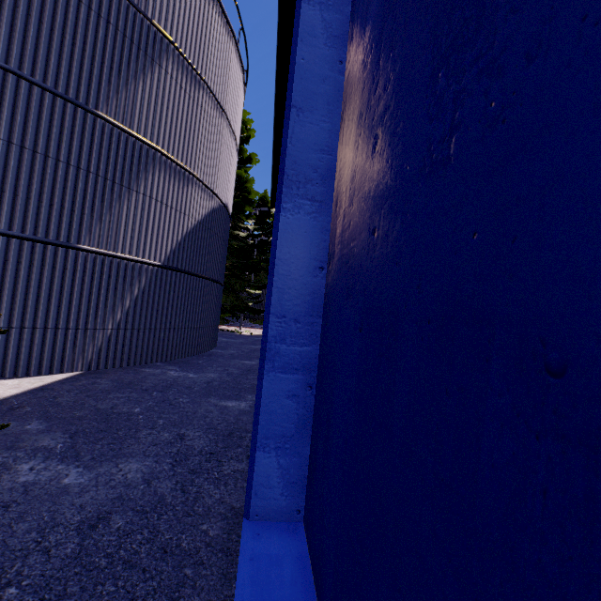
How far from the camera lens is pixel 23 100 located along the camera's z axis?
19.4 ft

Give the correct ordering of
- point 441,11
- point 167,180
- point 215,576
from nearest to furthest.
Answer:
point 441,11 → point 215,576 → point 167,180

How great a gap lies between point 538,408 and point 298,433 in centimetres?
227

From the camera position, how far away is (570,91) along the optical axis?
1.72 feet

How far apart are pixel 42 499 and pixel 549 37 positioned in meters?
3.99

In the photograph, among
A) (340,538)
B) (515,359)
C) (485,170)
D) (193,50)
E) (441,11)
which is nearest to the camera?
(515,359)

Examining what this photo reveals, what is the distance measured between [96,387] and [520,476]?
22.9 ft

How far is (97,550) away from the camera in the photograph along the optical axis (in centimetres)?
210

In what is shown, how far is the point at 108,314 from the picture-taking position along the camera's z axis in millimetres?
7352

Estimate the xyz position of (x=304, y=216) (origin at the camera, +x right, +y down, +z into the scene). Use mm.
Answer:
(37, -733, 2621)

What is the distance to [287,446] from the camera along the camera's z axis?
8.30 ft

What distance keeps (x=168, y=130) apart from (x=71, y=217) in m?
3.76

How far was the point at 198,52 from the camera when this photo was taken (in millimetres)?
9383

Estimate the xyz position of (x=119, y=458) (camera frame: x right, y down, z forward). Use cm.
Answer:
(-200, 175, 332)

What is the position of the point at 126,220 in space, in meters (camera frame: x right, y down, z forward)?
(-4.40, -2.03, 7.59)

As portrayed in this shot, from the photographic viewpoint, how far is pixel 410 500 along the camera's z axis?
90cm

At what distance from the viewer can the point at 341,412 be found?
1726mm

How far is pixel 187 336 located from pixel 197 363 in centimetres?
131

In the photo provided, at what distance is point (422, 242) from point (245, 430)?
421cm

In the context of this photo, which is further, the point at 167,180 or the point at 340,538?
the point at 167,180

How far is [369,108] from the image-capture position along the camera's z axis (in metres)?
1.79

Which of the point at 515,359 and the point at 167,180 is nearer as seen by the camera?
the point at 515,359

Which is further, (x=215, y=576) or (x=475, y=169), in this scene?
(x=215, y=576)
